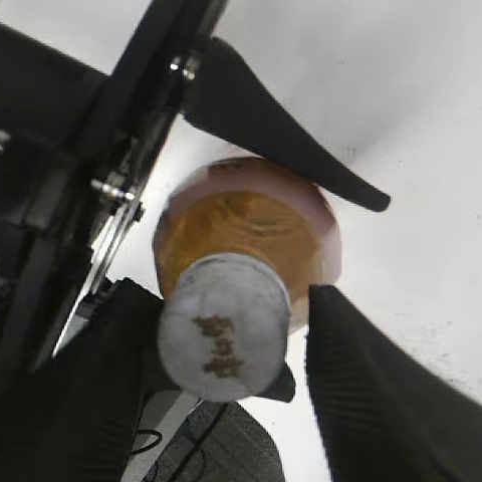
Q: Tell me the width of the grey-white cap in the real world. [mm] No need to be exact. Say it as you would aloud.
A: twenty-eight millimetres
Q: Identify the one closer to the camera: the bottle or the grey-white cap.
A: the grey-white cap
